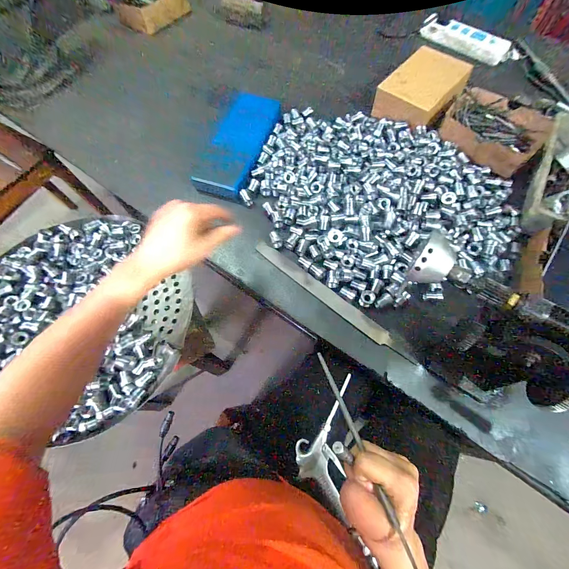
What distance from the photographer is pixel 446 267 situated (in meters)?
0.257

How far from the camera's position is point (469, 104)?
558mm

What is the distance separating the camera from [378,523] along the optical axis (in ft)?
0.747

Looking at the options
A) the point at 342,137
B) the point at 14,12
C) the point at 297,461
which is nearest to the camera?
the point at 297,461

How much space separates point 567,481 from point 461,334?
21.1 cm

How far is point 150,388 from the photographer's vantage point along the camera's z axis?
410 mm

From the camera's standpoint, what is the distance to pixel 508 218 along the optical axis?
18.49 inches

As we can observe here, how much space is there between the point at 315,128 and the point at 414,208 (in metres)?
0.257

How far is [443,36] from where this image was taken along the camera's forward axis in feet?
2.263

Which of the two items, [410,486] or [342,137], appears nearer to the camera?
[410,486]

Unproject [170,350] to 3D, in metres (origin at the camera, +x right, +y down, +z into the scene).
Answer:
(-0.176, 0.103, 0.432)

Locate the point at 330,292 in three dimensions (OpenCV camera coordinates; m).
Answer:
(0.073, 0.013, 0.432)

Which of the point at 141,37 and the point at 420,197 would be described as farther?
the point at 141,37

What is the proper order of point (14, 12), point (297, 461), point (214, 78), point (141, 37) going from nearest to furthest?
point (297, 461) < point (14, 12) < point (141, 37) < point (214, 78)

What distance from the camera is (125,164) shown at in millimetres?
876

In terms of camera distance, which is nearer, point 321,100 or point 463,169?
point 463,169

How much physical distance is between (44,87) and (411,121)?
0.822 metres

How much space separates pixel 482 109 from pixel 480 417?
22.70 inches

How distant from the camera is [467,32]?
668 mm

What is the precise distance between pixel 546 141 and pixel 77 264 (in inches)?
34.23

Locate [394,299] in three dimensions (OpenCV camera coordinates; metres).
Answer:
(0.167, 0.023, 0.412)

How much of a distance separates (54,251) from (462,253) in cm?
69.8

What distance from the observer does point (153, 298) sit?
501 millimetres
